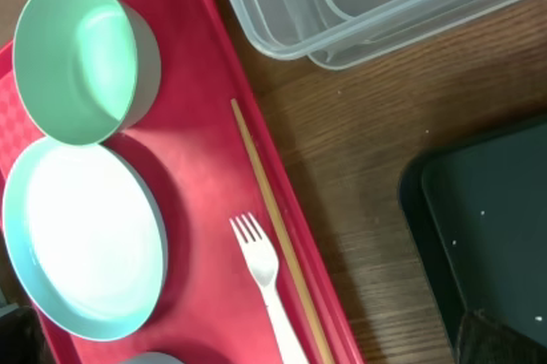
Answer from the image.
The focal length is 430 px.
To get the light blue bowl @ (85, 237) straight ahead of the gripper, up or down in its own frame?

Down

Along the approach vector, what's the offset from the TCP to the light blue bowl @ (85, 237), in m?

Around 0.255 m

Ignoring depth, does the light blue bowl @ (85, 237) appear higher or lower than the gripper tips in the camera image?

Higher

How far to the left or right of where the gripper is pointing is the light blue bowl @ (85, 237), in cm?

Left 14.8 cm

